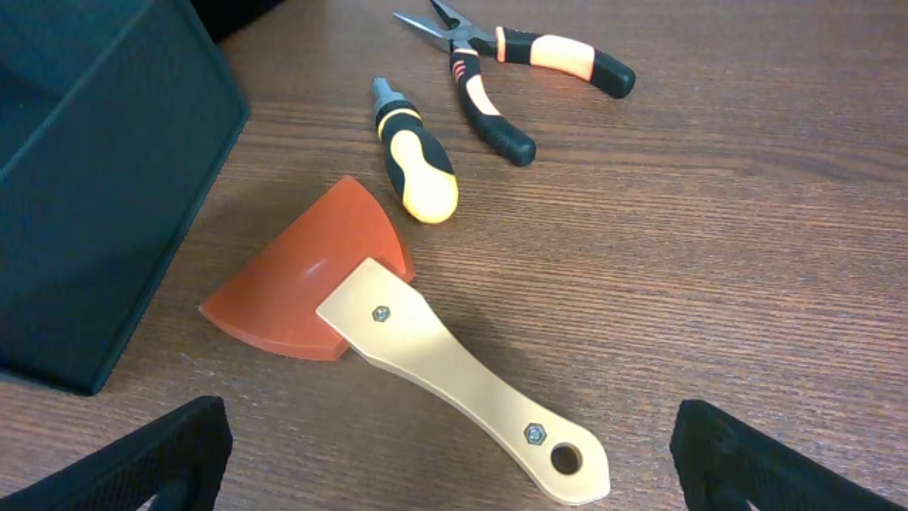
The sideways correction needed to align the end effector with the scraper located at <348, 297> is 4.4 cm to the left.
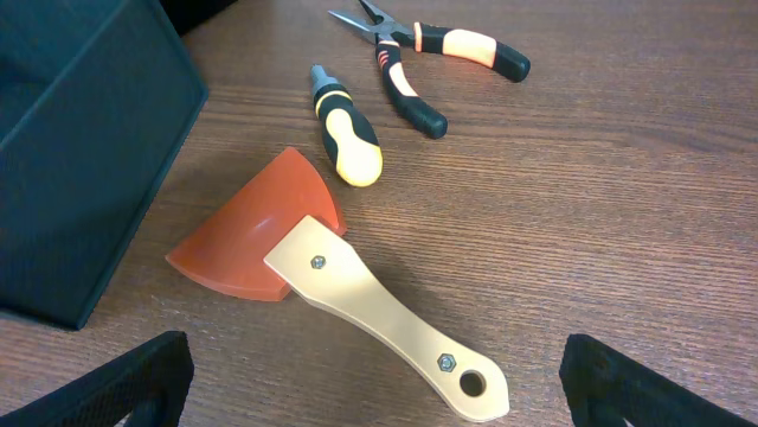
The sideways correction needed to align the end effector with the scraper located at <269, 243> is 5.7 cm to the left.
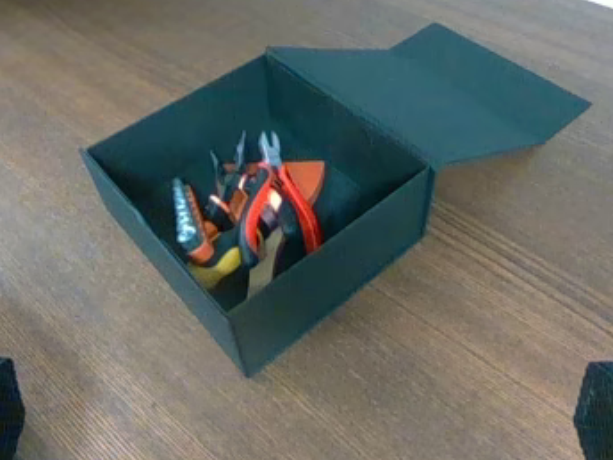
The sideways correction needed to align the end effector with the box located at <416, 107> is 9.8 cm to the right.
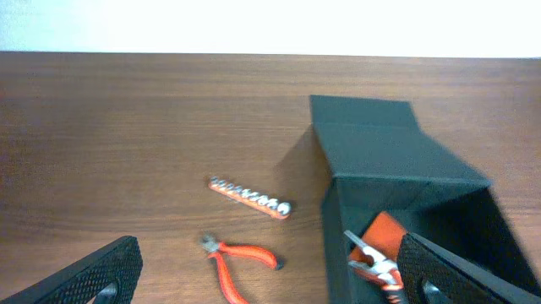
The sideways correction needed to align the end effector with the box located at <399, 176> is 15.7 cm to the right.
